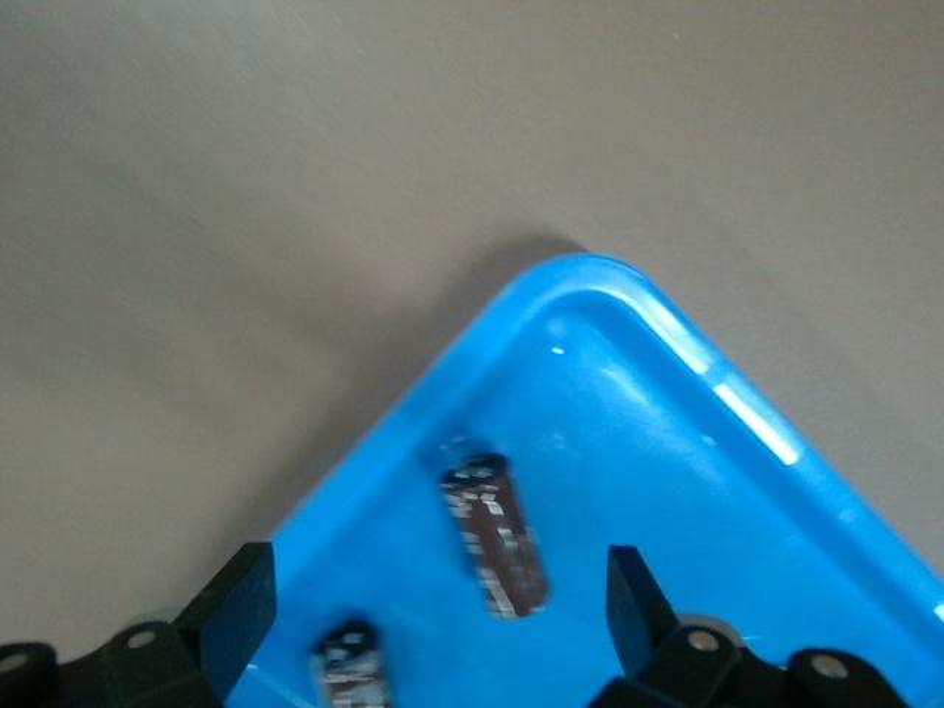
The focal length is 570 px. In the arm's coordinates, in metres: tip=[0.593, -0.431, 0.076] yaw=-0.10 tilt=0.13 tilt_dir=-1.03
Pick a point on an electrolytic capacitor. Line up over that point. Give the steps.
Electrolytic capacitor: at (477, 487)
Where the gripper would land: (437, 485)
Offset right in the image ≈ 0.015 m
Offset up in the image ≈ 0.003 m
Image right, in the arm's axes = (cos(yaw), sin(yaw)) = (cos(-0.10), sin(-0.10)) = (0.995, -0.100)
Image up, in the arm's axes = (-sin(yaw), cos(yaw)) = (0.100, 0.995)
Move = offset right × image right + offset up × image up = 0.015 × (0.995, -0.100) + 0.003 × (0.100, 0.995) = (0.015, 0.001) m
Target = tip + move = (0.593, -0.431) + (0.015, 0.001) = (0.608, -0.430) m
Length of the move = √(0.015² + 0.001²) = 0.015 m
Lined up before moving (within 0.02 m)? 0.015 < 0.02, so yes
